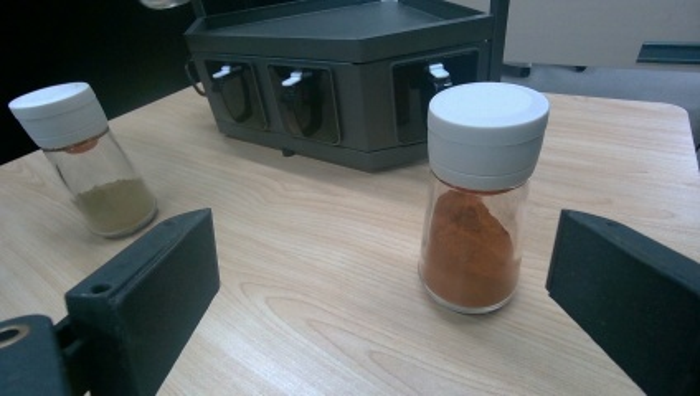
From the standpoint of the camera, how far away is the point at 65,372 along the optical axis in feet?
0.16

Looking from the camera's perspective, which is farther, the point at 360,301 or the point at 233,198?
the point at 233,198

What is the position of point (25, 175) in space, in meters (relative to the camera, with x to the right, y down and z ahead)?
(-0.433, -0.031, 0.478)

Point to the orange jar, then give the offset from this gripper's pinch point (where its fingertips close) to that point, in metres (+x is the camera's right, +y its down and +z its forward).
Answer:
(481, 198), offset (0.057, -0.006, 0.066)

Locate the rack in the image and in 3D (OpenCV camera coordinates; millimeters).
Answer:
[347, 63], at (-1, -116, 308)

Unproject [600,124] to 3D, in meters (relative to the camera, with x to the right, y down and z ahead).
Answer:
(0.281, -0.083, 0.400)

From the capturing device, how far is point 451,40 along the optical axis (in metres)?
0.30

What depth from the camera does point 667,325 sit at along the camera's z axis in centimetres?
6.5

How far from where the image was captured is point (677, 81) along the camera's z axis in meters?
1.53

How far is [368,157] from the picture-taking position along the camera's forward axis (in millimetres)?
357

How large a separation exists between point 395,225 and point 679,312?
0.798 ft

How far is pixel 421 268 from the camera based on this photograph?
0.24 meters

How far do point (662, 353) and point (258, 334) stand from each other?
0.21m

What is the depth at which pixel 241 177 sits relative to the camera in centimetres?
40.4

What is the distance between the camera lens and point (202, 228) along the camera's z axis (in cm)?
8.5

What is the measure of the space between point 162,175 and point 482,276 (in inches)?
15.16

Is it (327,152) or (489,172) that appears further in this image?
(327,152)

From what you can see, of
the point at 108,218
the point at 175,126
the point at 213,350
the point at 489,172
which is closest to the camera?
the point at 489,172

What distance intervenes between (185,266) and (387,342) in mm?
168
